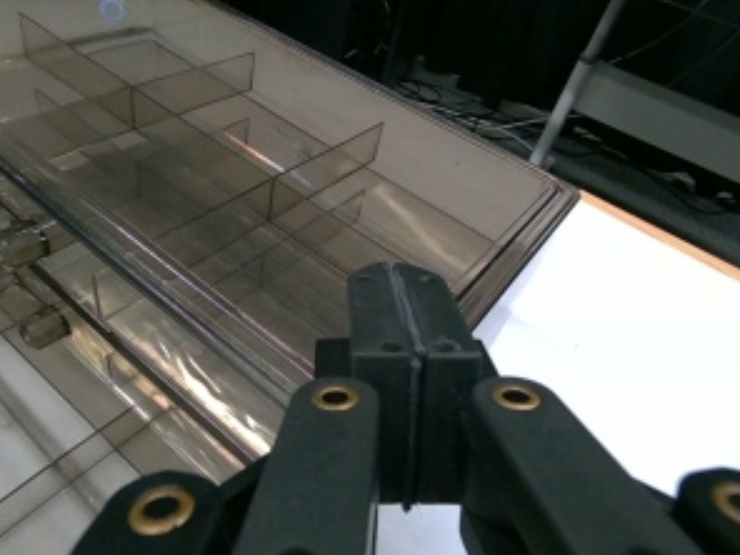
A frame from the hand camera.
The range from the camera to pixel [588, 281] is 32 cm.
The range from the camera to pixel [186, 346] is 12 cm.
The range from the camera to pixel [643, 51] is 160 cm.
